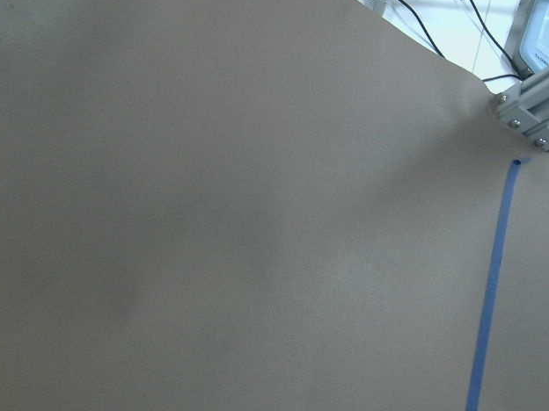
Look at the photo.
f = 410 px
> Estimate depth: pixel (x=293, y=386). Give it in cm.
23.8 cm from the camera.
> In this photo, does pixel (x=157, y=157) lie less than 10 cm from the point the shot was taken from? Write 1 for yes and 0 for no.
0
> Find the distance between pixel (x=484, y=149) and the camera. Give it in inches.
It's 14.4 in away.
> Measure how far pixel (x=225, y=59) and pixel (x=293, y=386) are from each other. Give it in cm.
I get 22.6 cm.
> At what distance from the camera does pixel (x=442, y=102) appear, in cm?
It's roughly 36.6 cm from the lens.
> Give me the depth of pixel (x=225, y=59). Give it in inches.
It's roughly 11.7 in from the lens.
